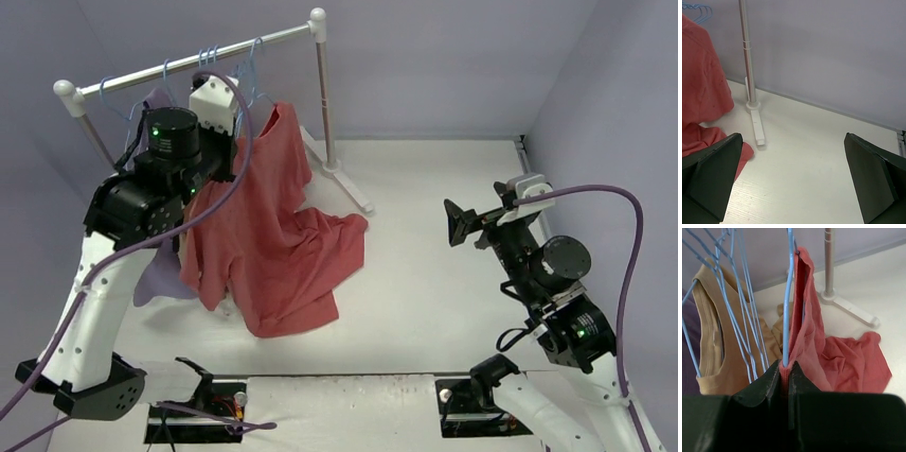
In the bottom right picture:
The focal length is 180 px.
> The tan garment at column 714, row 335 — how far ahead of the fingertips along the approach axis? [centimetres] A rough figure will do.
14 cm
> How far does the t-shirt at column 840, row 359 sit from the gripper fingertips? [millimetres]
411 mm
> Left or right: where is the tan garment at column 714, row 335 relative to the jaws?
left
